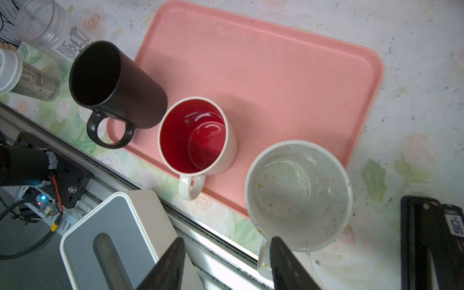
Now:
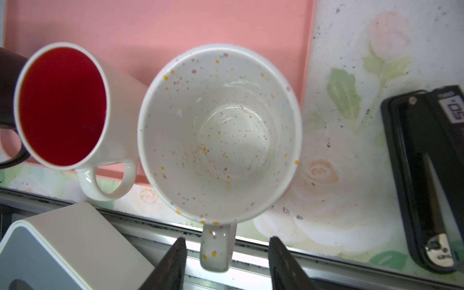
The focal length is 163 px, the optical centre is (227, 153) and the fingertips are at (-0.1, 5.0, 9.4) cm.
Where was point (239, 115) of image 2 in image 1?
[292, 169]
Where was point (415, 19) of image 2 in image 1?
[440, 146]
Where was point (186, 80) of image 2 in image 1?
[281, 150]
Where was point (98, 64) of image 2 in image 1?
[225, 117]
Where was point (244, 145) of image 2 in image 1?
[290, 192]
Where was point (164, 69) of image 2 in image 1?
[275, 144]
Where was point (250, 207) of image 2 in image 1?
[303, 244]
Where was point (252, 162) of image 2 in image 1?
[292, 207]
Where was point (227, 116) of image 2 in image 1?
[282, 167]
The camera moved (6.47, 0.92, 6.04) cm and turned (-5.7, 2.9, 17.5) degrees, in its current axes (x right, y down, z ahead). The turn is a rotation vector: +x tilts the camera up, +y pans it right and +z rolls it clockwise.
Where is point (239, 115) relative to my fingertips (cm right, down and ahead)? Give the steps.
In image 1: (292, 169)
Lens distortion: small
Corrected for the turn = (292, 169) rotated by (5.7, -2.9, -17.5) degrees = (282, 134)
Disparity in x = 282 - 239 = 43 px
Pixels from centre = 282 - 227 = 55 px
Depth = (focal length · move right - pixels from centre · move ahead) / disparity = (163 · 6.47 - 55 · 6.04) / 43 = (1054.61 - 332.2) / 43 = 722.41 / 43 = 16.8 cm
Right of the camera ≈ 1.2 cm
Down from the camera ≈ -3.6 cm
Offset = (right, down, depth) - fingertips = (1.2, -3.6, 16.8) - (-0.1, 5.0, 9.4) = (1.3, -8.6, 7.4) cm
Would closing now pinch that exact spot? no
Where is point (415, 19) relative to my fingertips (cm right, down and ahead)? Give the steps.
In image 1: (440, 146)
Lens distortion: small, but non-square pixels can throw off triangulation
Depth by eye ≈ 15.1 cm
Right of the camera ≈ 17.4 cm
Down from the camera ≈ -11.6 cm
Offset = (right, down, depth) - fingertips = (17.4, -11.6, 15.1) - (-0.1, 5.0, 9.4) = (17.5, -16.6, 5.7) cm
Would closing now pinch that exact spot? no
